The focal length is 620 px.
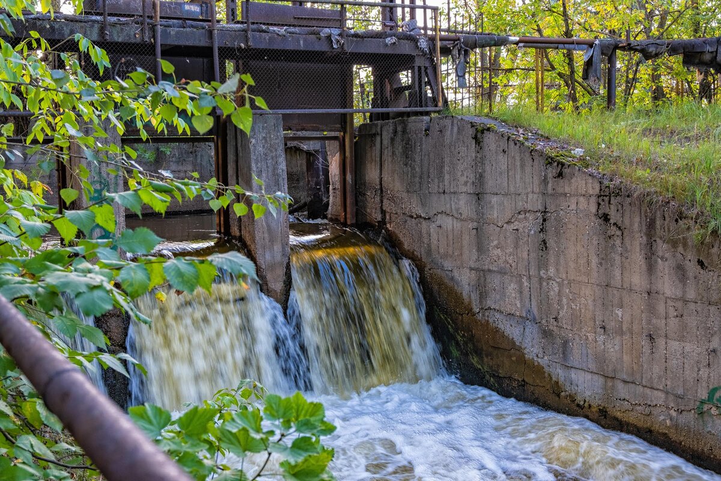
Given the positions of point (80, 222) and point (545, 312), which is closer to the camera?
point (80, 222)

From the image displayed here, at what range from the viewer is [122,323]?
7133 mm

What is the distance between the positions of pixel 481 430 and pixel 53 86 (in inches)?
223

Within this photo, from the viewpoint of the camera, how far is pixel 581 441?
249 inches

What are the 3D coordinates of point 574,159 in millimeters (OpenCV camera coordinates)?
(2413, -917, 6977)

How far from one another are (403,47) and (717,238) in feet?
18.8

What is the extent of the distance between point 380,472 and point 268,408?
493cm

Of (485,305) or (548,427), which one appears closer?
(548,427)

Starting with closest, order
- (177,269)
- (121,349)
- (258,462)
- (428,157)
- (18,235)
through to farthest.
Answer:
(177,269) < (18,235) < (258,462) < (121,349) < (428,157)

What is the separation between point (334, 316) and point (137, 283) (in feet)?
22.3

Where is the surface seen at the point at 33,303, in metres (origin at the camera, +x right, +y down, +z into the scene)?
(-1.26, 0.24, 2.39)

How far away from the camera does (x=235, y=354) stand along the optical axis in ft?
24.5

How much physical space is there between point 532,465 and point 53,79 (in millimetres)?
5387

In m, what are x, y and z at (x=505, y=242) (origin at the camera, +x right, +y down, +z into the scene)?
(1.80, 0.03, 7.72)

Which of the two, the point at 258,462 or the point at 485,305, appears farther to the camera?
the point at 485,305

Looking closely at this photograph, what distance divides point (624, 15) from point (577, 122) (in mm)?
6352

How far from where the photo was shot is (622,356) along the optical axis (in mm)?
6438

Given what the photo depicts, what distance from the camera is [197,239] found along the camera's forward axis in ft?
31.7

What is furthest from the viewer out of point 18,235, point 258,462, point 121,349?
point 121,349

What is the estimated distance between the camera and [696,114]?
854 centimetres

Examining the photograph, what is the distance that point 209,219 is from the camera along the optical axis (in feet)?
43.3

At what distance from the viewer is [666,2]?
1278 centimetres

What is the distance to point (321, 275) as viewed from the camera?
28.1 ft
